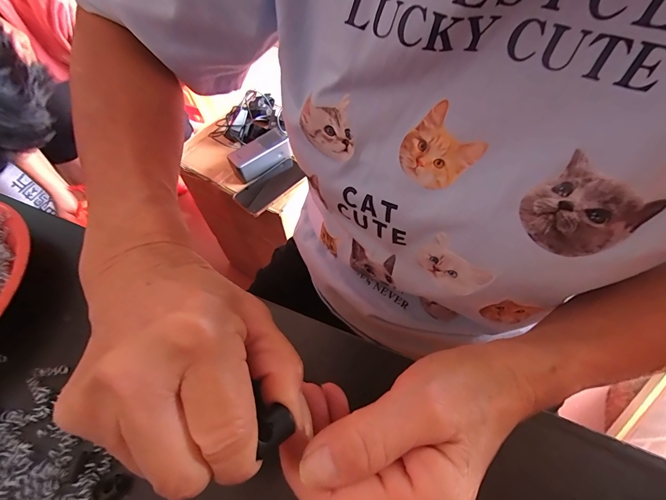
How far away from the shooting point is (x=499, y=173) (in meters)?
0.175

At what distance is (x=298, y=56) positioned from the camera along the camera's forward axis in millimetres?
203

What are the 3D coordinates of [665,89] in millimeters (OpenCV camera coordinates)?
(137, -66, 131)

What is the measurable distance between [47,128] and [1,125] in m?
0.063

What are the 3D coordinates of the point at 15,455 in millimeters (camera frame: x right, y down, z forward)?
(-190, 123, 190)

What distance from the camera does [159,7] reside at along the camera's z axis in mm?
204

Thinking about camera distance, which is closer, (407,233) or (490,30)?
(490,30)

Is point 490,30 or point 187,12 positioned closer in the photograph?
point 490,30

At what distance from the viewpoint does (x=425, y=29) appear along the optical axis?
15.1cm

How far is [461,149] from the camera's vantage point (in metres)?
0.180

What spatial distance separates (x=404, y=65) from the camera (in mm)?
168

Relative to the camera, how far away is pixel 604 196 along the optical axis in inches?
5.87

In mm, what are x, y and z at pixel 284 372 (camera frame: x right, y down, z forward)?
(-22, 55, 144)

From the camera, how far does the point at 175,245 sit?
0.170 metres

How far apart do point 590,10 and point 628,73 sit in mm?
31

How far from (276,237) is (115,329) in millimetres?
671

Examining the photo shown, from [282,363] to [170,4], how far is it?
0.758ft

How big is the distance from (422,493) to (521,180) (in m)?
0.152

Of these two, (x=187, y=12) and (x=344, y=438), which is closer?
(x=344, y=438)

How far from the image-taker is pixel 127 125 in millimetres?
204

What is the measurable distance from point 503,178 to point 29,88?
0.634 meters

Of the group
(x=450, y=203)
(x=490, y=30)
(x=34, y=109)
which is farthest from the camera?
(x=34, y=109)

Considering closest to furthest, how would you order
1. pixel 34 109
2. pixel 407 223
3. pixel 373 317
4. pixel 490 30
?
1. pixel 490 30
2. pixel 407 223
3. pixel 373 317
4. pixel 34 109
